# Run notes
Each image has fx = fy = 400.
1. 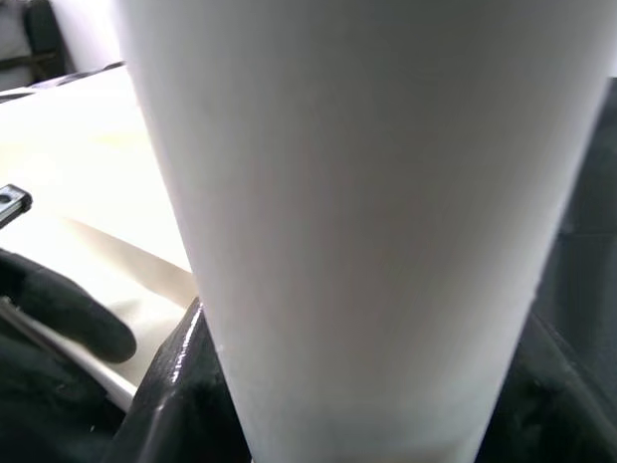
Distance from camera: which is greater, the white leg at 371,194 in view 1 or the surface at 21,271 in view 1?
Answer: surface at 21,271 in view 1
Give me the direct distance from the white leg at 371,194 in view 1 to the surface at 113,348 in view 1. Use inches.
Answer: 6.2
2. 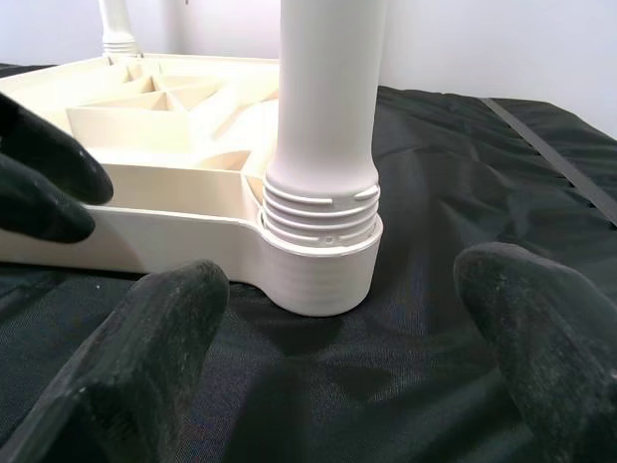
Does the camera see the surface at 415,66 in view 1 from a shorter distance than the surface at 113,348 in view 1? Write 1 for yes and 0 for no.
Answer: 1
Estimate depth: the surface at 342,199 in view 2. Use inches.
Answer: 5.6
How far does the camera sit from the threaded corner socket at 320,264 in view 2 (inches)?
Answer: 5.9
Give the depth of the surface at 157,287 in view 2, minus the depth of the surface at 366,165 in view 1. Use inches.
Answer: 1.0
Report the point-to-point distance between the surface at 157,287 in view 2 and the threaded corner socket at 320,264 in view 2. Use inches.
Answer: 3.2
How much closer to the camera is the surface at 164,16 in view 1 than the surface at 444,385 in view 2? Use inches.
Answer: 3.8
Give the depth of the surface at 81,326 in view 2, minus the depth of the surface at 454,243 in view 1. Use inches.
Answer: 4.2
